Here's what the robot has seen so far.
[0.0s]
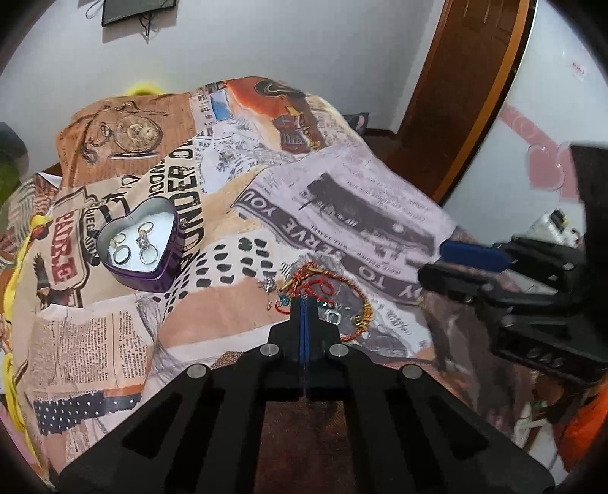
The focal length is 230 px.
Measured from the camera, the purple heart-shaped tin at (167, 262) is 18.5 cm away.
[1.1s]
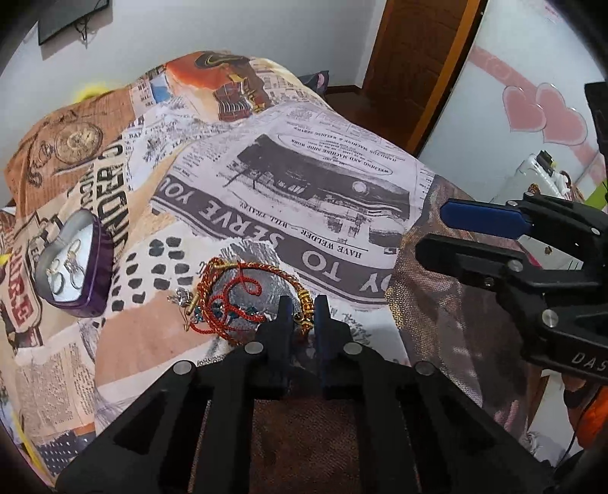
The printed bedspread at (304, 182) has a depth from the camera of 21.0 cm.
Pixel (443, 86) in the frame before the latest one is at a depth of 129.6 cm.
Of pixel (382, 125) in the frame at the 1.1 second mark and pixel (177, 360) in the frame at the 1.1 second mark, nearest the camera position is pixel (177, 360) in the frame at the 1.1 second mark.
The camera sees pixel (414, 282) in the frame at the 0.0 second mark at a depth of 18.9 cm.
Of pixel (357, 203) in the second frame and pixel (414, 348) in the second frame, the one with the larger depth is pixel (357, 203) in the second frame.
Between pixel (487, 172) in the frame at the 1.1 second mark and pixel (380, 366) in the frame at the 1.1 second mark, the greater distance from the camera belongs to pixel (487, 172) in the frame at the 1.1 second mark.
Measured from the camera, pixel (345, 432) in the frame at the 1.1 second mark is 7.5 cm away.
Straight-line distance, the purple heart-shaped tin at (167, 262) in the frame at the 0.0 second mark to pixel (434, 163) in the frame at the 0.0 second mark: 202.0 cm.
